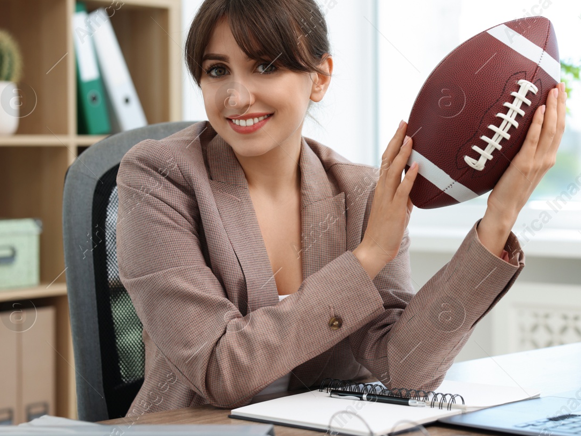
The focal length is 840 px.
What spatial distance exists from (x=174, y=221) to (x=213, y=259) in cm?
8

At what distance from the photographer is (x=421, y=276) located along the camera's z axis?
2.77 metres

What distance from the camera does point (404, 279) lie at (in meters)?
1.30

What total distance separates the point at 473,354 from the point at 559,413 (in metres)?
1.78

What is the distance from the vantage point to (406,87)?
3.01 m

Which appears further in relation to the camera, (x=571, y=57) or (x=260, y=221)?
(x=571, y=57)

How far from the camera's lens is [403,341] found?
116 cm

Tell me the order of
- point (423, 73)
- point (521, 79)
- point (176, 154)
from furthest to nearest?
1. point (423, 73)
2. point (176, 154)
3. point (521, 79)

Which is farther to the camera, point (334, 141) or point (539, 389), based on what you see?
point (334, 141)

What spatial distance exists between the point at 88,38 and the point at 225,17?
136 centimetres

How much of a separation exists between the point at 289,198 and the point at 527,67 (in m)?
0.47

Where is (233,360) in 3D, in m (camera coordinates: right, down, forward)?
(-0.07, 0.17, 1.04)

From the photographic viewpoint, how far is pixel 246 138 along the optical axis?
4.09 feet

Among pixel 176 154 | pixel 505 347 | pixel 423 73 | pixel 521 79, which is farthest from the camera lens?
pixel 423 73

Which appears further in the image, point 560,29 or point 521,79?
point 560,29

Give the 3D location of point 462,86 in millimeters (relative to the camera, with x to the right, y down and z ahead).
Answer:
(218, -167, 1059)

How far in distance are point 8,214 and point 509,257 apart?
1.96 metres

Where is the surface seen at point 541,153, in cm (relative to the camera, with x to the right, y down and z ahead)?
(32, -8, 106)

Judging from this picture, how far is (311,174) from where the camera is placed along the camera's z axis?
1372 millimetres

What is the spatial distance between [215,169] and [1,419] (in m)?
1.47

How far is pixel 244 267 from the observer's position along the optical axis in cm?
119

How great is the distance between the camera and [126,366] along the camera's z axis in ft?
4.38

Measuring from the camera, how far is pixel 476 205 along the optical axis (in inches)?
110
